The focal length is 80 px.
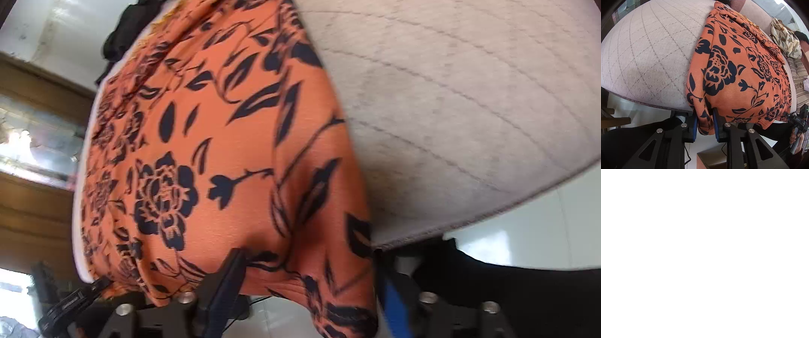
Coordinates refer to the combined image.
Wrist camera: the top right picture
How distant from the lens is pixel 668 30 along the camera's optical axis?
0.349 ft

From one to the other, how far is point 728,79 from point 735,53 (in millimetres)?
55

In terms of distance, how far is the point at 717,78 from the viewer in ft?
0.361

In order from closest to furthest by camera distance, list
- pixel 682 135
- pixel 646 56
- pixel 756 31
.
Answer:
1. pixel 682 135
2. pixel 646 56
3. pixel 756 31

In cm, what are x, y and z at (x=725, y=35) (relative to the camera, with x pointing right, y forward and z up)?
(4.4, 13.5, 11.4)

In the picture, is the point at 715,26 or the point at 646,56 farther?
the point at 715,26

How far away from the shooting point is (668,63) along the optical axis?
4.04 inches

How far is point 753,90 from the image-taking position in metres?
0.131

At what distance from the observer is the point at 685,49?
0.371 ft

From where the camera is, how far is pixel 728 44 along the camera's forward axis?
0.427ft

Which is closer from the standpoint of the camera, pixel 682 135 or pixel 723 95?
pixel 682 135

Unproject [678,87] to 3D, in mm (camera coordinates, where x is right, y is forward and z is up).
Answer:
(-37, 110, 2)

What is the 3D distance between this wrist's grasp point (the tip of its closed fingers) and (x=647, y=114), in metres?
0.625

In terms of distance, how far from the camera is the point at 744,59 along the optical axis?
0.441 feet

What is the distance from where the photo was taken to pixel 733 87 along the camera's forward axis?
0.390ft

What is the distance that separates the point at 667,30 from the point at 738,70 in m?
0.151

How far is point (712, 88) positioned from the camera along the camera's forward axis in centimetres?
11.0

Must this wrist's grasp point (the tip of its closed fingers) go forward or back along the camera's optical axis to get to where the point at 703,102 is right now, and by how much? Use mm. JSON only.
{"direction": "back", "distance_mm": 36}

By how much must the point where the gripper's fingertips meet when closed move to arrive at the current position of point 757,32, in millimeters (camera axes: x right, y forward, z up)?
(234, 94, 285)

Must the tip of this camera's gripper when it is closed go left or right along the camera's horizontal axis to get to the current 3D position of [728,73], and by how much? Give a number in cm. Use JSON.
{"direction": "right", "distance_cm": 3.7}

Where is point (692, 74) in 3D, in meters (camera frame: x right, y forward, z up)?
(-0.015, 0.095, 0.018)

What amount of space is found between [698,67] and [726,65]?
0.049 meters

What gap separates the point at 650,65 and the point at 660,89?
1.58 inches

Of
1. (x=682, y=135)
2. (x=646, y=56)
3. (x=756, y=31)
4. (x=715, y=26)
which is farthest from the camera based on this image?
(x=756, y=31)

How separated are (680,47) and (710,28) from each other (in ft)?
0.227

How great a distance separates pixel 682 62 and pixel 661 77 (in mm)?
39
